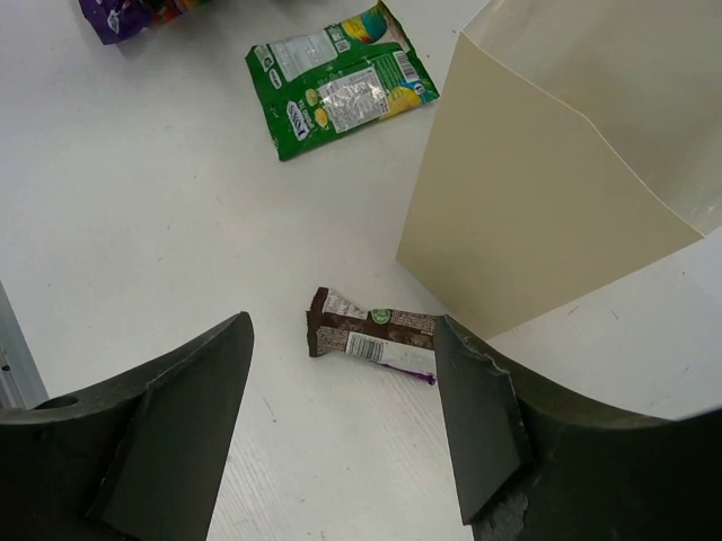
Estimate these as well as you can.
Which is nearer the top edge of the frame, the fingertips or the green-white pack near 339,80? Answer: the green-white pack near 339,80
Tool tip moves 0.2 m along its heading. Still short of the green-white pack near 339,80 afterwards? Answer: yes
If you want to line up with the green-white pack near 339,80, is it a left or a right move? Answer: left
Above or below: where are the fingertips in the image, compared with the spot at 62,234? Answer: below
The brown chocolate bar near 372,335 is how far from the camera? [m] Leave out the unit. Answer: 0.367
